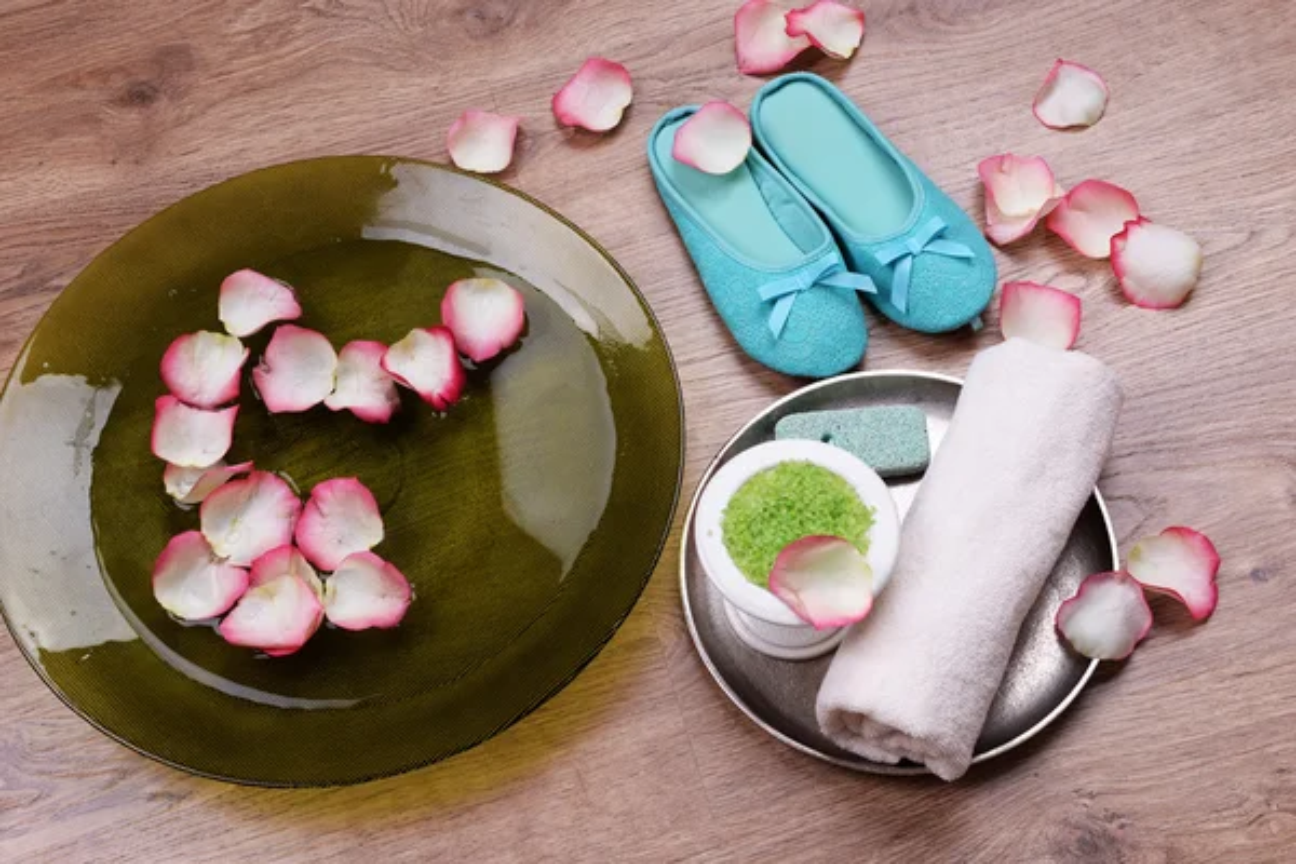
Q1. Width of the silver metal tray please. (in metres)
A1. 0.29

Q2. Along its longest axis, how long is the pair of blue slippers in metres?
A2. 0.27

Q3. is the pair of blue slippers thinner than 0.41m across
Return a boolean.
A3. True

